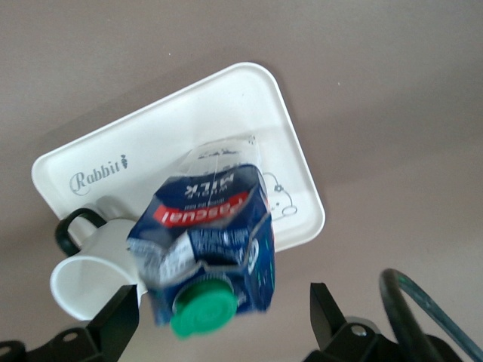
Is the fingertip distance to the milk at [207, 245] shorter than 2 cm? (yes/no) no
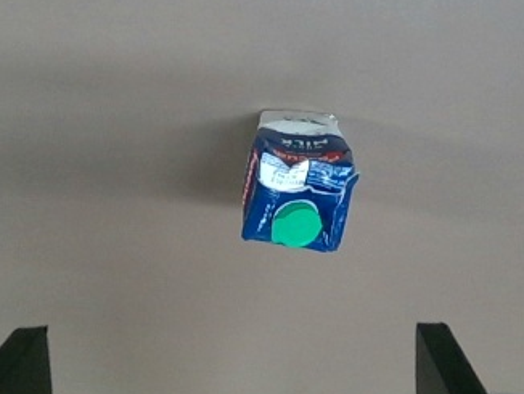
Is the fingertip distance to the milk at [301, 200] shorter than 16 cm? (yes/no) no
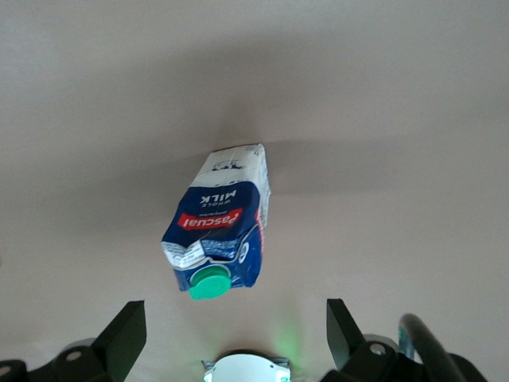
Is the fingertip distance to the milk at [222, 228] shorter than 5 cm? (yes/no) no
